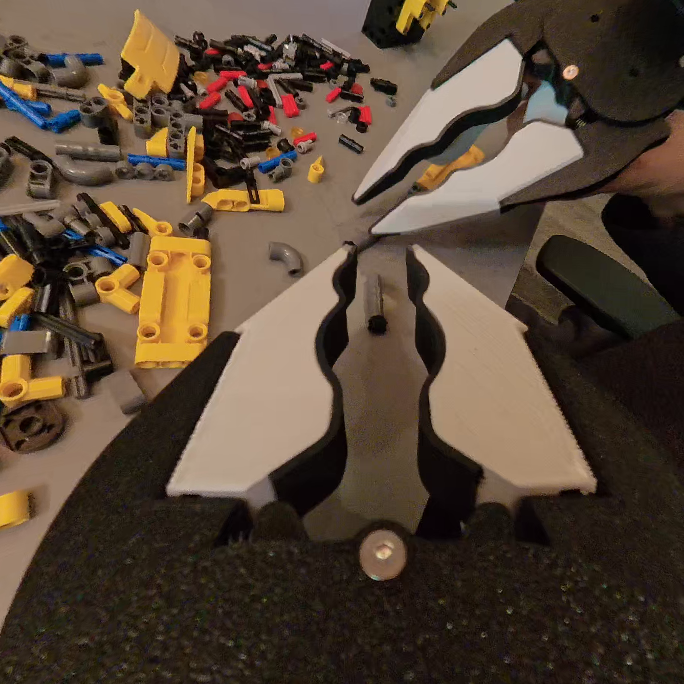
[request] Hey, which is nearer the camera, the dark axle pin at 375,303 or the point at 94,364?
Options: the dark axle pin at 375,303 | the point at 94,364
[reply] the point at 94,364
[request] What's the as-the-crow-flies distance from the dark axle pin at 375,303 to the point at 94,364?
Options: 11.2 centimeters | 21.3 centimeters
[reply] 11.2 centimeters
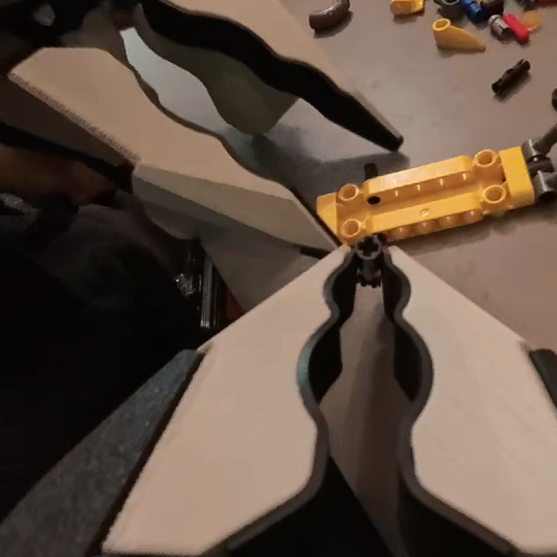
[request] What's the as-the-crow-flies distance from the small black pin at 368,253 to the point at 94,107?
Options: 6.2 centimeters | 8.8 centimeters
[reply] 8.8 centimeters
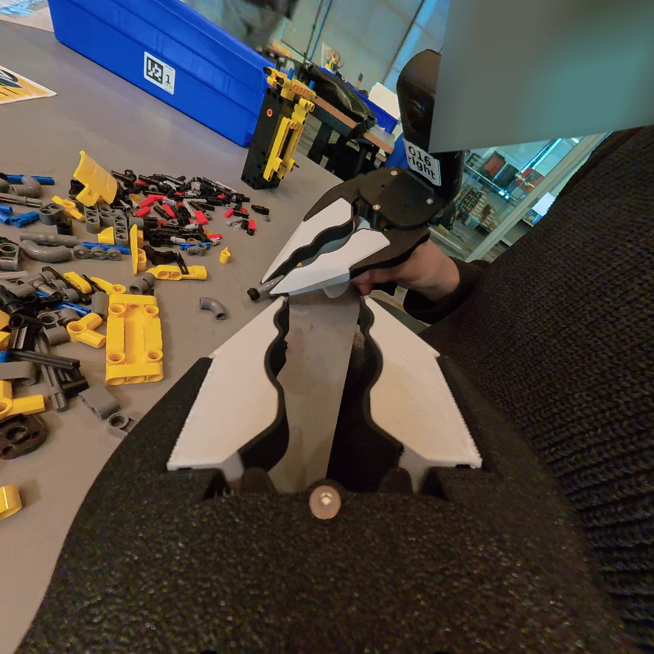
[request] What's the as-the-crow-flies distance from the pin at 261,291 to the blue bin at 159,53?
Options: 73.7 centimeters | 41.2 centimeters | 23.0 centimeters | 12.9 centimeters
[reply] 41.2 centimeters
